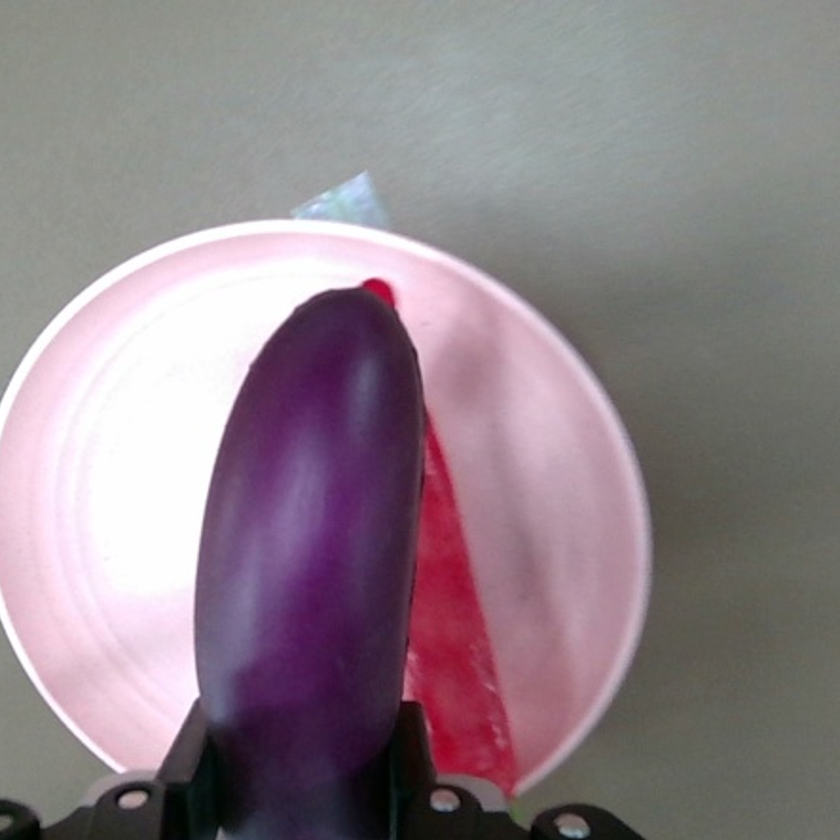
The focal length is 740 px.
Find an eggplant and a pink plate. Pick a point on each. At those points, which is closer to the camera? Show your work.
Eggplant: pixel (311, 512), depth ≈ 11.7 cm
Pink plate: pixel (112, 412), depth ≈ 22.9 cm
Compare the depths: 11.7 < 22.9
Answer: eggplant
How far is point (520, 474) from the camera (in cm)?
21.9
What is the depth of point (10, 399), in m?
0.210
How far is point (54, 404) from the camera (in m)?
0.219
